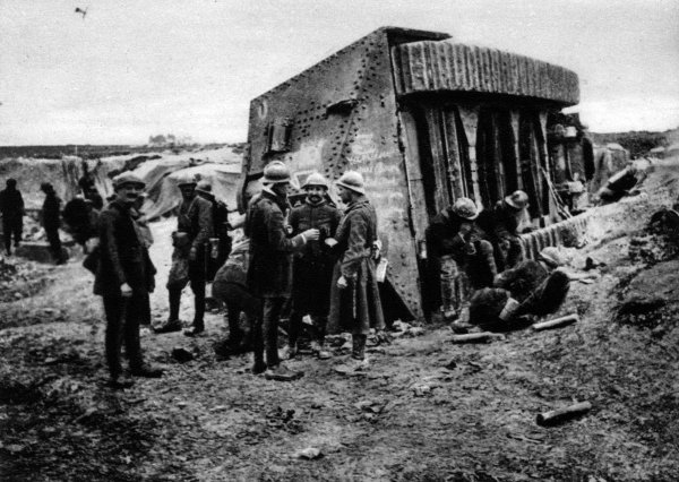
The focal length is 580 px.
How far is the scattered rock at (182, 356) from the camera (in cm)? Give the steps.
Endpoints: (170, 355), (194, 355)
Real size: about 24.0 cm
Size in the image = 194 - 170 = 24 px
Distance from the camera = focal length * real size / size in the image = 580 * 24.0 / 24 = 580.0 cm
